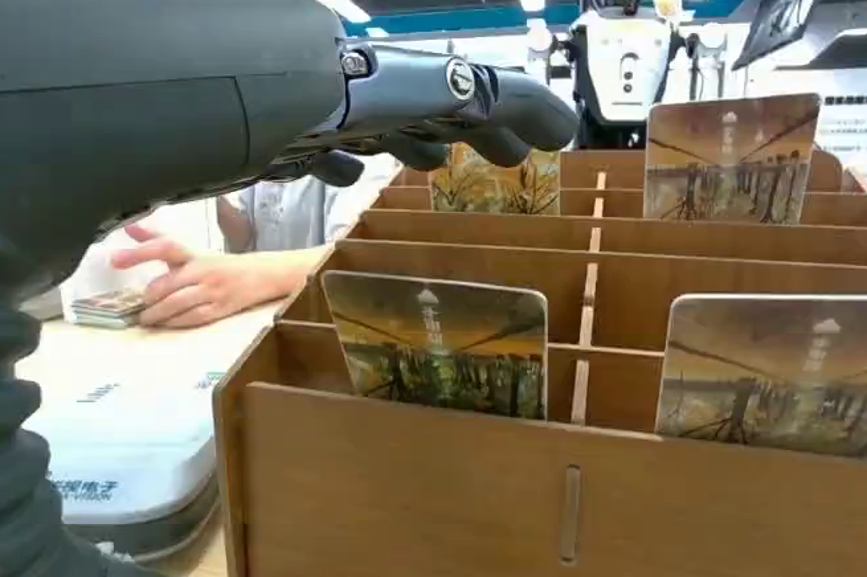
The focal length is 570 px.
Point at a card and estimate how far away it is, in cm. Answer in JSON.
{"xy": [731, 146], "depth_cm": 18.4}
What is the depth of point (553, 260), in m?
0.184
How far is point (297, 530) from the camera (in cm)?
15.4
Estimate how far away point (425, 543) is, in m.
0.143
